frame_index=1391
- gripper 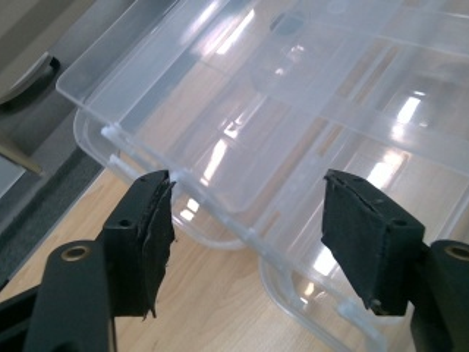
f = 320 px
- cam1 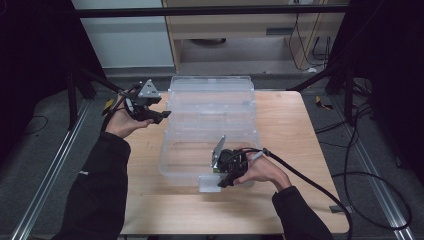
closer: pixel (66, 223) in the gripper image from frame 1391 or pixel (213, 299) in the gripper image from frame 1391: Pixel (213, 299) in the gripper image from frame 1391
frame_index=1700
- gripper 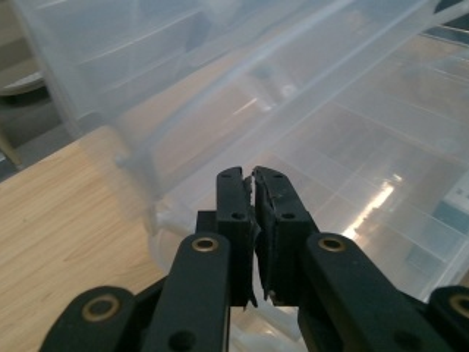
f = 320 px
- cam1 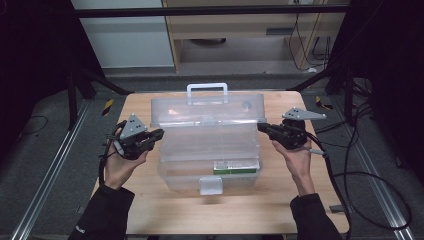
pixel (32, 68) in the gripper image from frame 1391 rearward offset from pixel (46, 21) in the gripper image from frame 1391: 44.1 cm
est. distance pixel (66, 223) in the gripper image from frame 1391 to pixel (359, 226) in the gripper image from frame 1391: 40.3 cm
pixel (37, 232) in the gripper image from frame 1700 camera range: 35.6 cm
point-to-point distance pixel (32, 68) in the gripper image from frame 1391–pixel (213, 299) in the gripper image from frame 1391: 173.4 cm
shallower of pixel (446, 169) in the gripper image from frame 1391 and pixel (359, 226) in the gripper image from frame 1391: Pixel (359, 226) in the gripper image from frame 1391
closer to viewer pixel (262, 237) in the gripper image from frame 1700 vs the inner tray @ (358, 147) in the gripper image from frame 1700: Pixel (262, 237) in the gripper image from frame 1700
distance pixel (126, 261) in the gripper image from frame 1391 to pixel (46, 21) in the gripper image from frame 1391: 136.3 cm
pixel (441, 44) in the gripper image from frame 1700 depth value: 52.2 cm
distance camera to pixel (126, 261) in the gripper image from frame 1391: 7.1 cm
